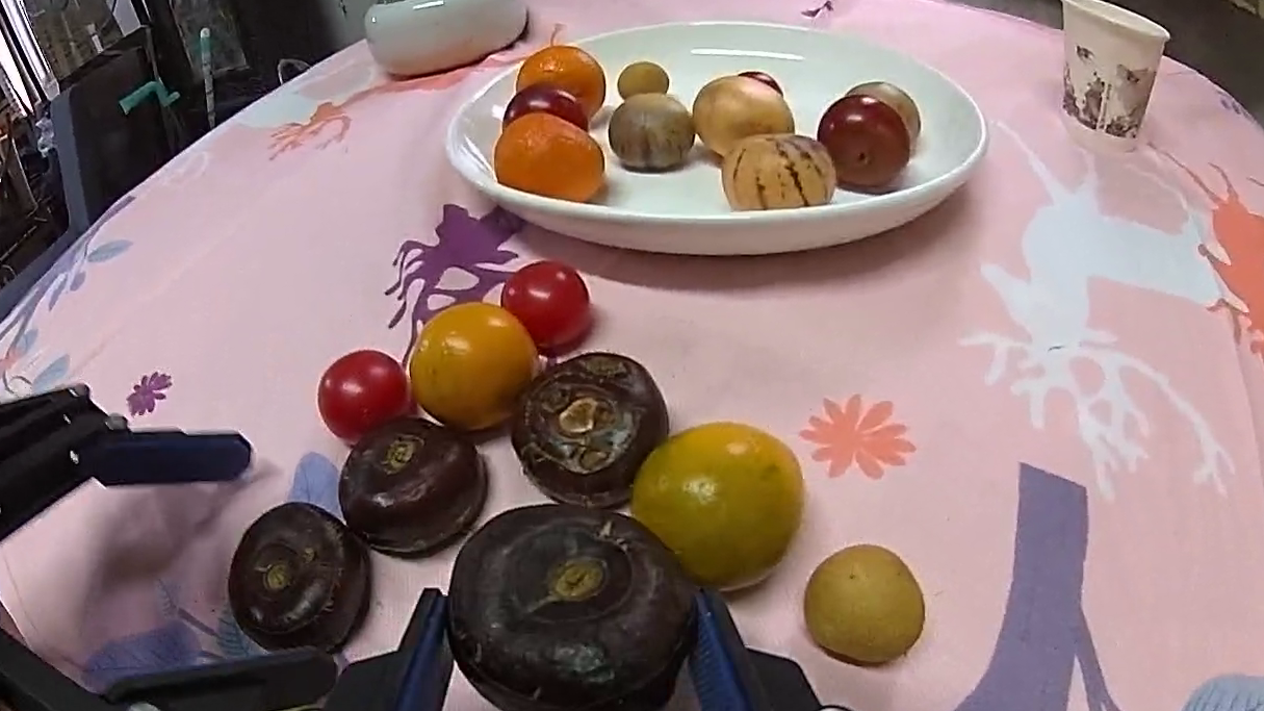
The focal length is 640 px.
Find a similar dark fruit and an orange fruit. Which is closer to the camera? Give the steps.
Similar dark fruit: pixel (569, 625), depth ≈ 10.6 cm
Orange fruit: pixel (540, 154), depth ≈ 22.9 cm
Comparison: 10.6 < 22.9
Answer: similar dark fruit
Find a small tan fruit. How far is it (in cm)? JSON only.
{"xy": [771, 169], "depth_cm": 19.6}
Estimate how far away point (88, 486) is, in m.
0.218
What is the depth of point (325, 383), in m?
0.193
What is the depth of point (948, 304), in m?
0.194
